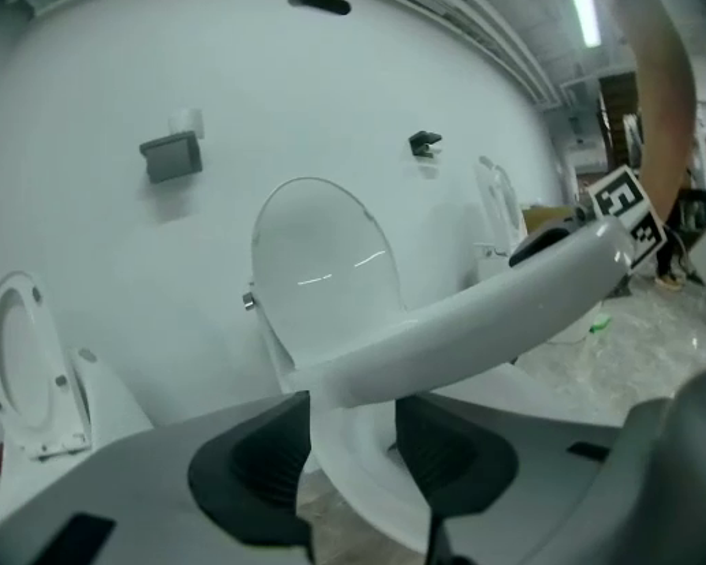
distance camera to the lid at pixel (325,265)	19.1 in
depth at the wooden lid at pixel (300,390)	Not in frame
